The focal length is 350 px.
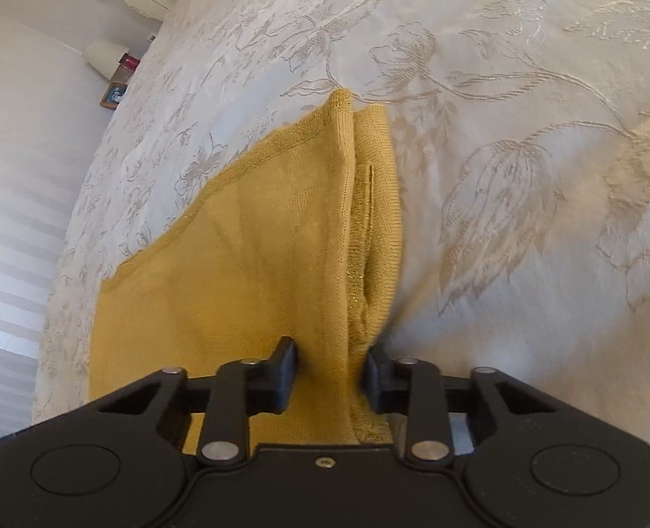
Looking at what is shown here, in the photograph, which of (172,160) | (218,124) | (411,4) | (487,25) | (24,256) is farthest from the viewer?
(24,256)

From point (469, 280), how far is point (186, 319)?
18.2 cm

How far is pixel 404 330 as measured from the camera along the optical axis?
0.123 meters

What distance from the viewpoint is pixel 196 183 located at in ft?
0.942

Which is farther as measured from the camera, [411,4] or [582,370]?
[411,4]

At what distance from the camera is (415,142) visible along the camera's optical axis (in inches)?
5.62

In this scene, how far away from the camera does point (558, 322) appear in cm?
8.5

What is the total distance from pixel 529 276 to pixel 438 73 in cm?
10.2

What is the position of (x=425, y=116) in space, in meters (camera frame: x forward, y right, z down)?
(0.141, 0.044, -0.065)

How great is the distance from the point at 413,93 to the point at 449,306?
0.328ft

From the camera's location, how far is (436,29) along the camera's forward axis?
0.146 metres

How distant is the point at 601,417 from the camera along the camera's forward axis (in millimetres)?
65

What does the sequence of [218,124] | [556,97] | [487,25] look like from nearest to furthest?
1. [556,97]
2. [487,25]
3. [218,124]

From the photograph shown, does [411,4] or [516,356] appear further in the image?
[411,4]

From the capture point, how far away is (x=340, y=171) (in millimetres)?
150

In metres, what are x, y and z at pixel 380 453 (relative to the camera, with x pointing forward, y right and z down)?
(0.056, 0.010, 0.034)

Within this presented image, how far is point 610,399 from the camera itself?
65mm

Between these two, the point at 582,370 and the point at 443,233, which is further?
the point at 443,233

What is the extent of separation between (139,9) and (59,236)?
1175mm

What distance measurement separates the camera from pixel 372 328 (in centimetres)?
11.6

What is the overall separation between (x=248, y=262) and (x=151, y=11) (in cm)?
180.9

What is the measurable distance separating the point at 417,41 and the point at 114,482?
20.5 centimetres

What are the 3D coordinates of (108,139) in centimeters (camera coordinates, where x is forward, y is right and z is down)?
(89.6, -66.7, -38.4)
